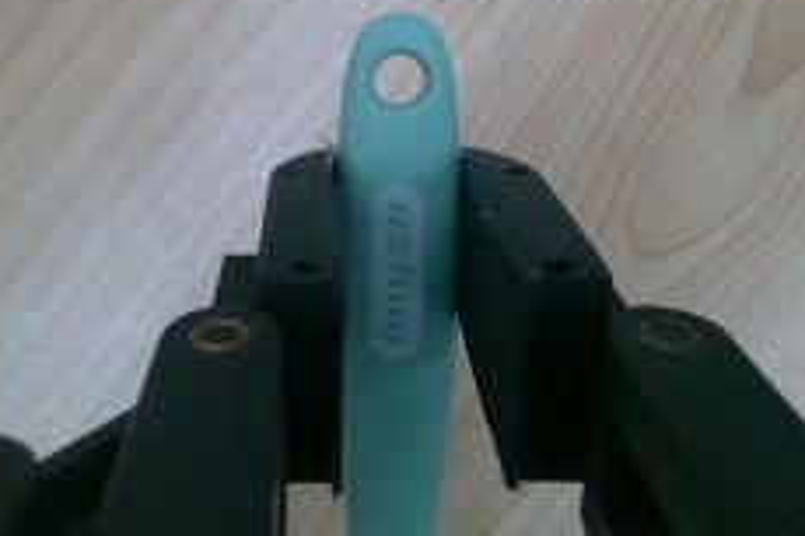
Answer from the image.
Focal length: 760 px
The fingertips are 4.8 centimeters off the tabletop.
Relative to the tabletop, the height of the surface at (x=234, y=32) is 0.0 centimeters.
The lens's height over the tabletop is 16.2 centimeters.
